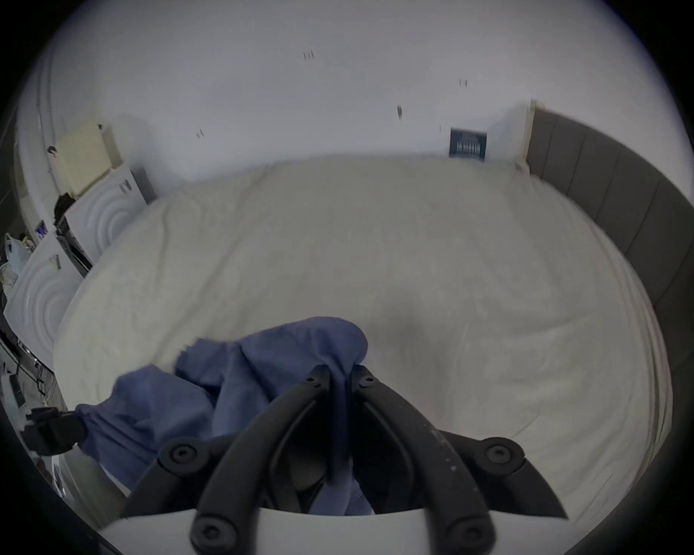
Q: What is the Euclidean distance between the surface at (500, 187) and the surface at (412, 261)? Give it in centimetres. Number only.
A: 44.2
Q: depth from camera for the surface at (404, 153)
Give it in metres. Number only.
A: 0.801
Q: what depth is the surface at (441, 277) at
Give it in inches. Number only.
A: 11.6
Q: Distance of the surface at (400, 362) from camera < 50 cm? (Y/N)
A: Y.
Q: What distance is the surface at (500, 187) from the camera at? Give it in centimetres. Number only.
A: 47.8
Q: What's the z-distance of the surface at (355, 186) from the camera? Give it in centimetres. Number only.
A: 53.2
